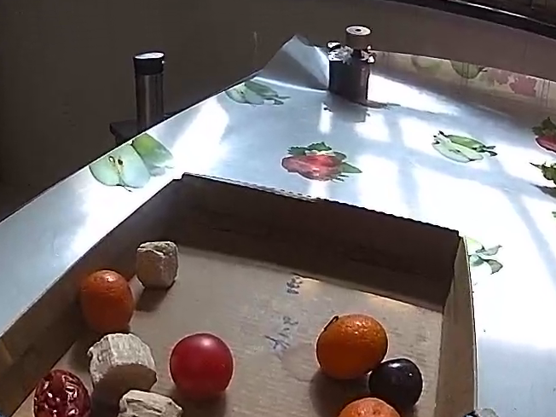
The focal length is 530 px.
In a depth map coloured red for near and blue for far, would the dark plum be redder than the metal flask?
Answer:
Yes
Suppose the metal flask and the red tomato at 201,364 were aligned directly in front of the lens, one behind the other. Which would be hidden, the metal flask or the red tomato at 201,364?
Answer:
The metal flask
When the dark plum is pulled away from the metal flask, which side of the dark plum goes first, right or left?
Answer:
Right
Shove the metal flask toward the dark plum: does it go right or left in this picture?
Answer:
Right
